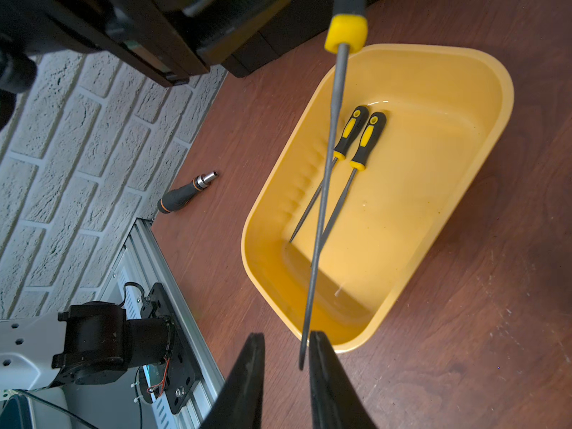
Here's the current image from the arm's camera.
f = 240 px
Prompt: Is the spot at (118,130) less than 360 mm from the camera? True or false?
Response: False

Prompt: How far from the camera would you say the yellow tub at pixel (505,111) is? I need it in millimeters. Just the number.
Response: 152

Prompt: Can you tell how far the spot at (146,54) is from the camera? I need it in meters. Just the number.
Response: 0.087

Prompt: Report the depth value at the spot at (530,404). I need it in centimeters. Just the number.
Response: 16.0

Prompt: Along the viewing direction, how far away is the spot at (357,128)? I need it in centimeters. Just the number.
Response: 27.2

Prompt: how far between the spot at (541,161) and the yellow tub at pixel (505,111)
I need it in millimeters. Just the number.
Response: 68

